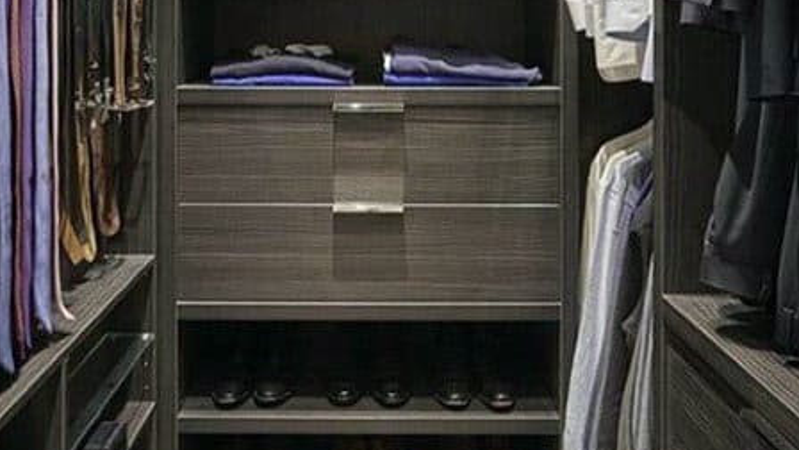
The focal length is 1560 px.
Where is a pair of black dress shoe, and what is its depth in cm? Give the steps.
Pixel: (252, 375)
Opposite edges: (213, 388), (288, 363)
Size in pixels = √((288 - 213)² + (388 - 363)²) = 79 px
Actual size ≈ 17.6 cm
Depth = focal length × actual size / size in pixels = 1560 × 17.6 / 79 = 347.5 cm
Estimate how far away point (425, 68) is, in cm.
334.1
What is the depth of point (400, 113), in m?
3.299
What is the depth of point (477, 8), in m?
3.705
